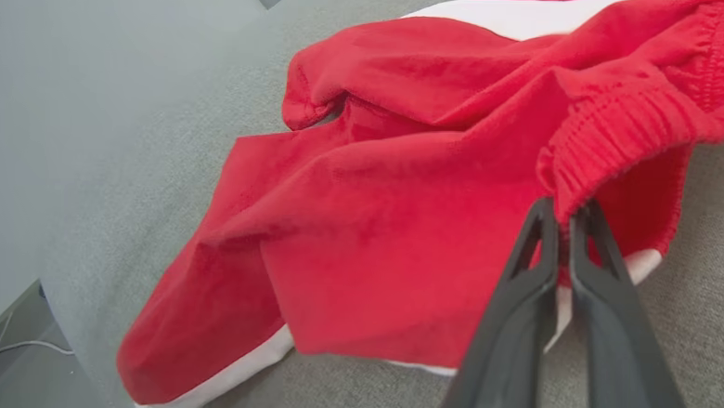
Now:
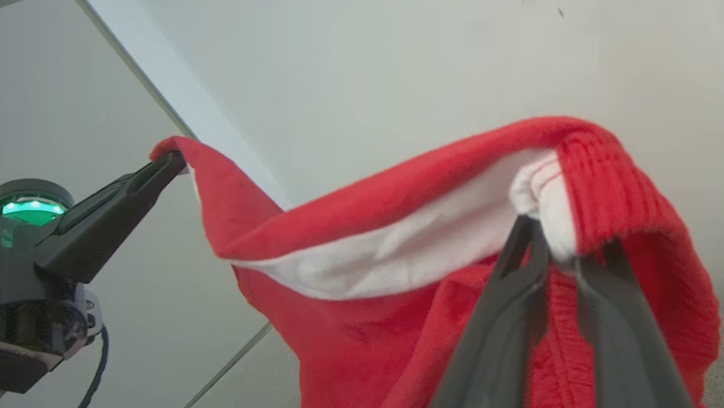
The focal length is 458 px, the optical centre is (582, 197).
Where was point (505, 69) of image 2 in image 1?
out of view
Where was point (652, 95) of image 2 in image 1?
out of view
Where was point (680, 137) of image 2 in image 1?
out of view
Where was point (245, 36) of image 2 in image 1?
out of view
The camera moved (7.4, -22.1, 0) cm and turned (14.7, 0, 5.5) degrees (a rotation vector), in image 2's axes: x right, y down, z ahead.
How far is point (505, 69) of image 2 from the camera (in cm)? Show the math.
Same point in image 1: out of view, so can't triangulate
Depth ≈ 43.3 cm
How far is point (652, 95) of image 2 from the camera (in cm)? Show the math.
Same point in image 1: out of view, so can't triangulate
Depth ≈ 38.4 cm
